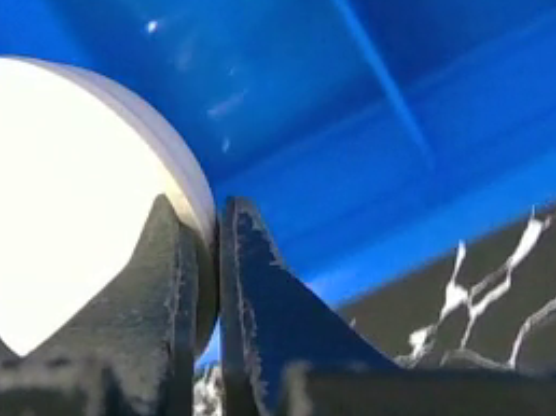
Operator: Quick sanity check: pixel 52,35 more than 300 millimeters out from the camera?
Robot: No.
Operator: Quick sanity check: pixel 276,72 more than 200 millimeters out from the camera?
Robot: Yes.
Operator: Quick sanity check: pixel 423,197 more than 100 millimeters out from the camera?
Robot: Yes.
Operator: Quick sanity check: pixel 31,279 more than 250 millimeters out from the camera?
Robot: No.
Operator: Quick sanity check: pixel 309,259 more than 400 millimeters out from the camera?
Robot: No.
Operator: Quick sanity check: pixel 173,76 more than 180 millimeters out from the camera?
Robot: Yes.
